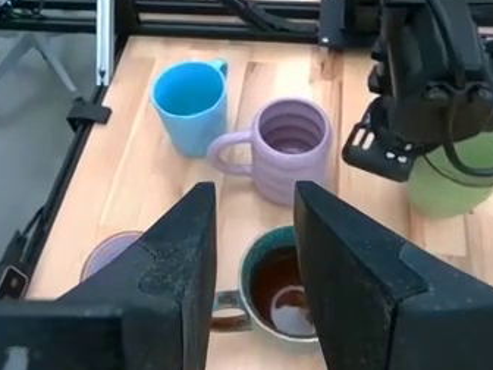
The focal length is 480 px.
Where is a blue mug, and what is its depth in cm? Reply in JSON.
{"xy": [191, 87], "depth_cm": 59.9}
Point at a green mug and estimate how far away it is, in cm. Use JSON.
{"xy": [448, 193], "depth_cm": 45.2}
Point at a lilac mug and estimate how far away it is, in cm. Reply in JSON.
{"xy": [288, 135], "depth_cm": 54.1}
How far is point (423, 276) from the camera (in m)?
0.063
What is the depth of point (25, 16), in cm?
82.2
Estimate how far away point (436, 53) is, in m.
0.281
